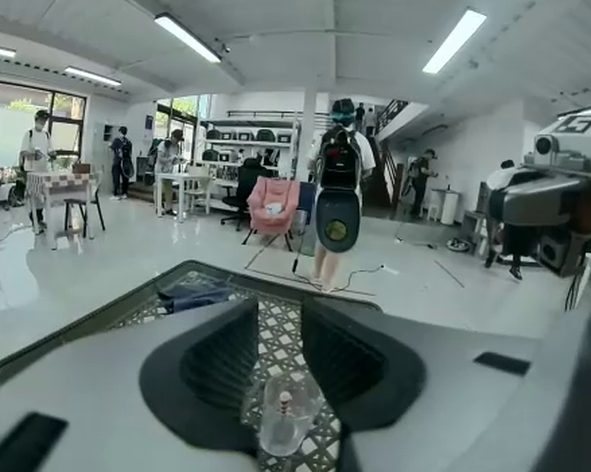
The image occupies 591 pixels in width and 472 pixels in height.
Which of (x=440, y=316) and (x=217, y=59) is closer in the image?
(x=440, y=316)

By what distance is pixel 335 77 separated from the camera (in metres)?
3.042

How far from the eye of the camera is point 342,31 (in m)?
1.616

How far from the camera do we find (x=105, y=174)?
3.787m

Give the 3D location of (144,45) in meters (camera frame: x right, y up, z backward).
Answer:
(-2.341, 2.885, -1.785)

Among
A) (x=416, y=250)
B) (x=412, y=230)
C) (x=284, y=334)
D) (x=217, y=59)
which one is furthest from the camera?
(x=412, y=230)

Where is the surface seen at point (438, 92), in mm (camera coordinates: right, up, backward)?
(2734, 2537, -2773)

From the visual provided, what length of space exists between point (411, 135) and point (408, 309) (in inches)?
214.49

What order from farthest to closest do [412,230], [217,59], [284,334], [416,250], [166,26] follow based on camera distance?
[412,230] → [416,250] → [217,59] → [166,26] → [284,334]

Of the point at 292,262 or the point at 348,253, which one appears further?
the point at 348,253

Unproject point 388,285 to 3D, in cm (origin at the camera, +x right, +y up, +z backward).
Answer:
(95.0, -52.9, -202.5)

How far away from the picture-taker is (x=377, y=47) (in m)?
1.990

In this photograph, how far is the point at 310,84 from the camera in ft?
10.460

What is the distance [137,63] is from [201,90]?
58.97 inches

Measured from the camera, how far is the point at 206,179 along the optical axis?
11.280 ft

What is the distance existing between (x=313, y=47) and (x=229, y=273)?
3258 mm

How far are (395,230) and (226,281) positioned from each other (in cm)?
385.4

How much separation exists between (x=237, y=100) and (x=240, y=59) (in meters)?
1.956

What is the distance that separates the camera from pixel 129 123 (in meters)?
3.992

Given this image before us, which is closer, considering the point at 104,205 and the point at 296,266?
the point at 296,266

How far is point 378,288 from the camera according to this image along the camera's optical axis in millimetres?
1959

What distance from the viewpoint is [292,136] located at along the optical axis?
325.8 centimetres

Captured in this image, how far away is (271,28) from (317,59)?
0.995 m
